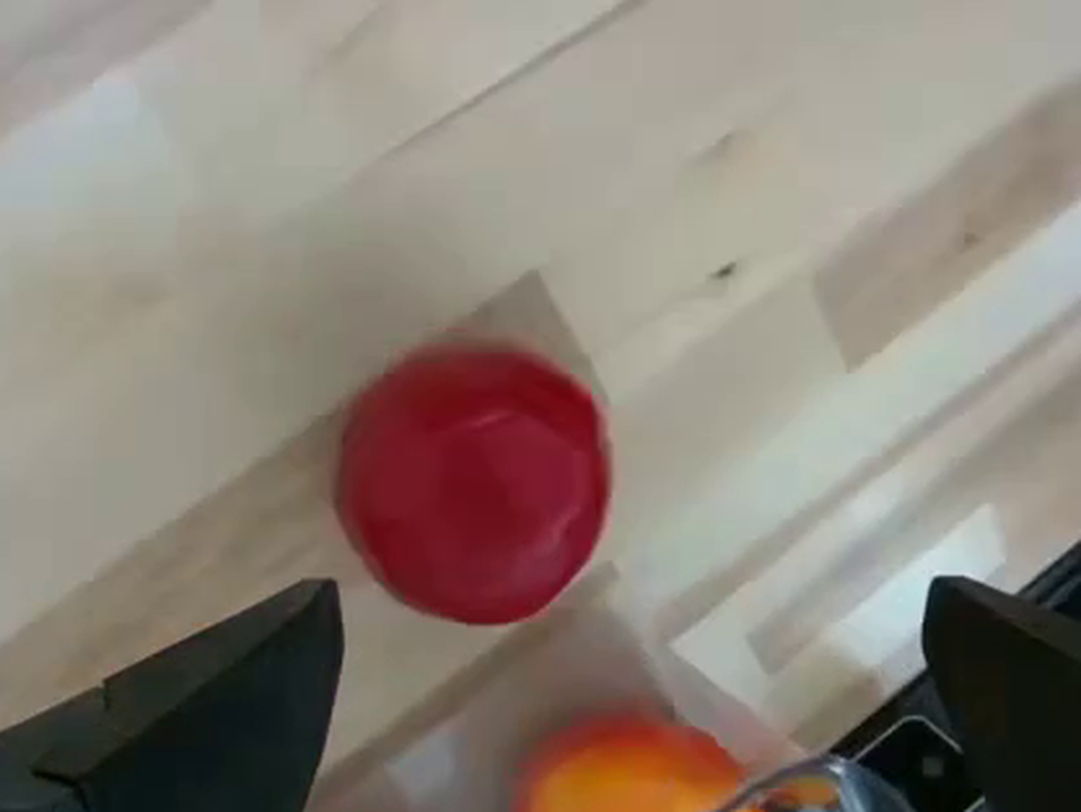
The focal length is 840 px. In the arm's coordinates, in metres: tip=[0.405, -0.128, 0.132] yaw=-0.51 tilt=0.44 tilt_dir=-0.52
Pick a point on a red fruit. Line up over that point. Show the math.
Red fruit: pixel (473, 470)
Going straight down, the gripper lands at: (447, 448)
Gap right in the picture ~ 0.004 m
Gap up in the picture ~ -0.005 m
Picture right, in the arm's axes = (cos(yaw), sin(yaw)) = (cos(-0.51), sin(-0.51)) = (0.873, -0.488)
Picture up, in the arm's axes = (-sin(yaw), cos(yaw)) = (0.488, 0.873)
Move = gap right * picture right + gap up * picture up = 0.004 * (0.873, -0.488) + (-0.005) * (0.488, 0.873) = (0.001, -0.006) m
Target = tip + move = (0.405, -0.128) + (0.001, -0.006) = (0.406, -0.134) m
Length of the move = sqrt(0.001**2 + (-0.006)**2) = 0.006 m
Already lined up (within 0.02 m)? 0.006 < 0.02, so yes
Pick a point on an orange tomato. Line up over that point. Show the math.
Orange tomato: pixel (633, 774)
Going straight down, the gripper lands at: (447, 448)
Gap right in the picture ~ 0.050 m
Gap up in the picture ~ -0.105 m
Picture right, in the arm's axes = (cos(yaw), sin(yaw)) = (cos(-0.51), sin(-0.51)) = (0.873, -0.488)
Picture up, in the arm's axes = (-sin(yaw), cos(yaw)) = (0.488, 0.873)
Move = gap right * picture right + gap up * picture up = 0.050 * (0.873, -0.488) + (-0.105) * (0.488, 0.873) = (-0.008, -0.116) m
Target = tip + move = (0.405, -0.128) + (-0.008, -0.116) = (0.397, -0.244) m
Length of the move = sqrt((-0.008)**2 + (-0.116)**2) = 0.116 m
Already lined up (within 0.02 m)? 0.116 >= 0.02, so no
